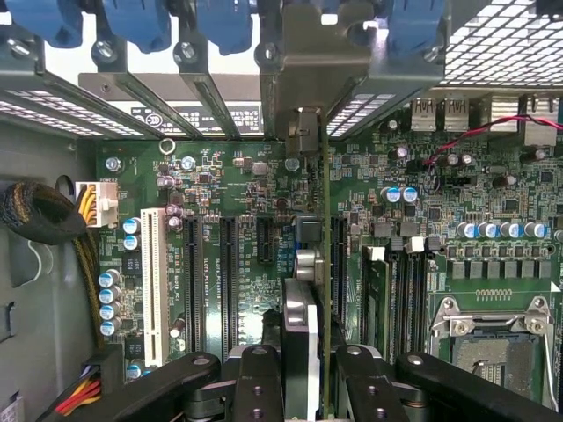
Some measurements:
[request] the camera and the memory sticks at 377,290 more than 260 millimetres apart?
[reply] no
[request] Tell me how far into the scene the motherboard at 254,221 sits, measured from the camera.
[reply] 197 millimetres
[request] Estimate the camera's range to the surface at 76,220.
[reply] 153 millimetres
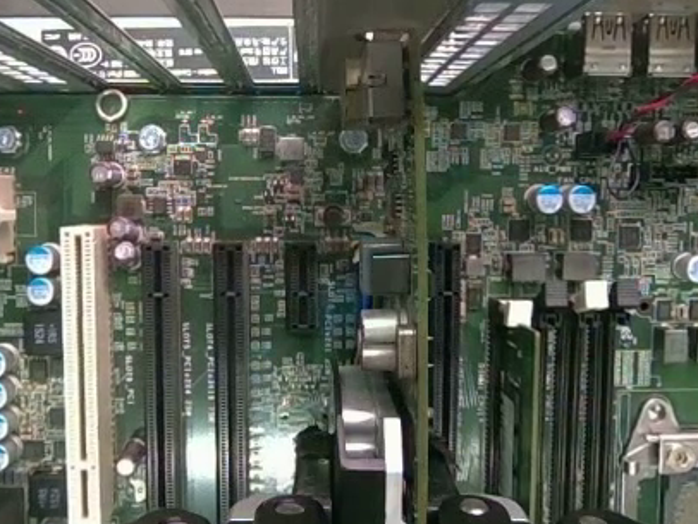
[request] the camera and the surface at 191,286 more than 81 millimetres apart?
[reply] yes
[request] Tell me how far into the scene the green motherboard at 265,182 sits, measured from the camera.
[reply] 196 millimetres
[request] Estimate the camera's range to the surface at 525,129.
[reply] 199 millimetres
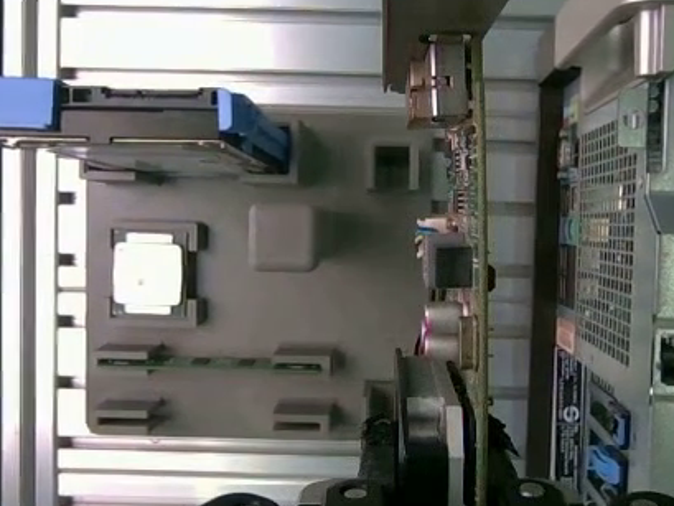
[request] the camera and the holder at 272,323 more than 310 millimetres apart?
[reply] yes
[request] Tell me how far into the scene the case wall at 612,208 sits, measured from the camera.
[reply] 293 millimetres
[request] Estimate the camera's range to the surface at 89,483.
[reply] 445 millimetres
